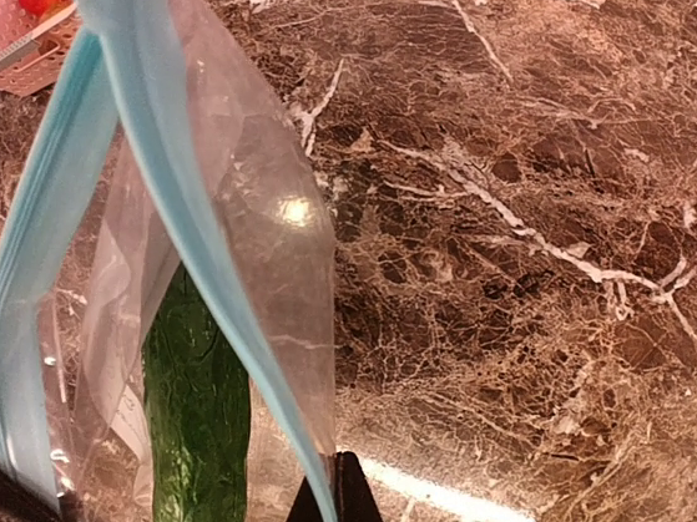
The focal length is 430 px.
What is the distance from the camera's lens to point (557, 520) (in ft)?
0.646

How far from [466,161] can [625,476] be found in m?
0.206

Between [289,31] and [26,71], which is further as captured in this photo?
[26,71]

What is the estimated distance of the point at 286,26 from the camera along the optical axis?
0.269 meters

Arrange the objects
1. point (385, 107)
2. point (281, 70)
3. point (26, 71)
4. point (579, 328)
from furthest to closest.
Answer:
point (26, 71) > point (281, 70) > point (385, 107) > point (579, 328)

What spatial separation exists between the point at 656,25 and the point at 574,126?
0.345ft

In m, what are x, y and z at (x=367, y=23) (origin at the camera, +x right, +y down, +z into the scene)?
(0.013, -0.157, 0.252)

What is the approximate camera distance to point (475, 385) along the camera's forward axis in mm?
219

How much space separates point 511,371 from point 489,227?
0.260ft

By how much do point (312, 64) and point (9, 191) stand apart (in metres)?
0.357

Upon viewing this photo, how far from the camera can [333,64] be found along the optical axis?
257 mm

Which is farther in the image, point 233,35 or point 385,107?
point 233,35

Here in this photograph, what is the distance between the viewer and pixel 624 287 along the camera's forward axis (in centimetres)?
20.0

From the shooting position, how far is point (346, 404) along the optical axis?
0.781 feet

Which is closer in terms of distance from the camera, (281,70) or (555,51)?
(555,51)

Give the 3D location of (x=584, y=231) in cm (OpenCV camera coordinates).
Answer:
(12.8, -1.6, 20.9)

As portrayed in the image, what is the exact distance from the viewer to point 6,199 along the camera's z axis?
1.162 ft

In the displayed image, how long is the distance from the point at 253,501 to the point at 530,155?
275 mm

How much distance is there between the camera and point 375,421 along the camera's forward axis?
0.761ft

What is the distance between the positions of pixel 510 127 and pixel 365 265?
0.377 ft

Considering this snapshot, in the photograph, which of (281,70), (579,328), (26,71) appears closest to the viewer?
(579,328)

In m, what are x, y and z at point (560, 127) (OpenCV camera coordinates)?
(0.121, -0.075, 0.215)

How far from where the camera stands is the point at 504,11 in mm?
227
